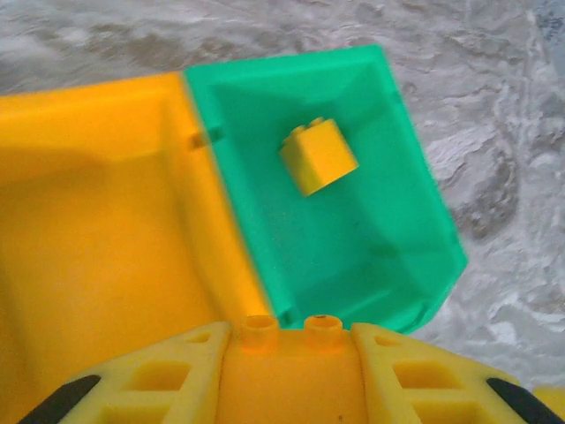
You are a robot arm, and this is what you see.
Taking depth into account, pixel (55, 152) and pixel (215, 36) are 0.146 m apart.
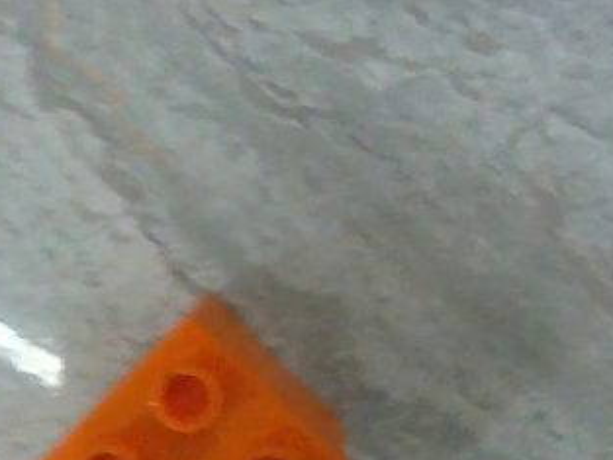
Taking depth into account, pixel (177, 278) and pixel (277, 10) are 0.045 m apart.
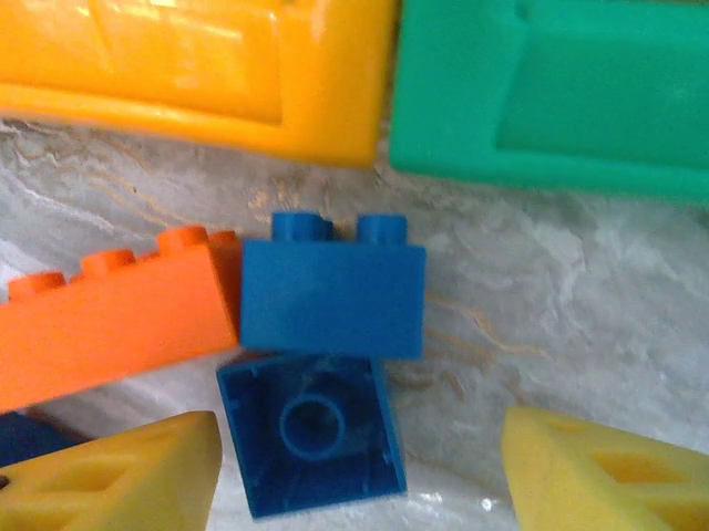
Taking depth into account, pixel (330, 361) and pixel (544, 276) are 0.053 m apart.
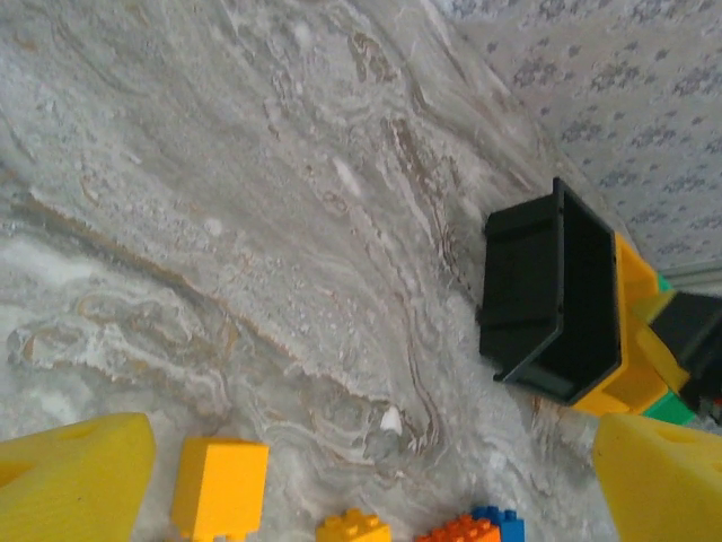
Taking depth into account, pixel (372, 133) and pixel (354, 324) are 0.156 m apart.
